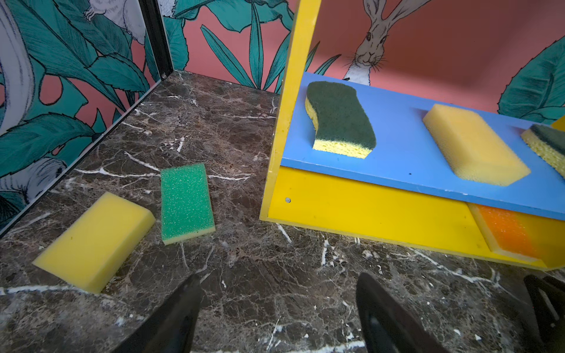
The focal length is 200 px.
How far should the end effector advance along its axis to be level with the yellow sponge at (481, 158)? About 13.8 cm.
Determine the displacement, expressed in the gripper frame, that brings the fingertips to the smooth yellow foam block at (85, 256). Left: 21.9 cm, down: 9.9 cm, forward: 10.5 cm.
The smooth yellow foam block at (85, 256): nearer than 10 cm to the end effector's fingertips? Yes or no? No.
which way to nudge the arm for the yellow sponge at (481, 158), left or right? Right.
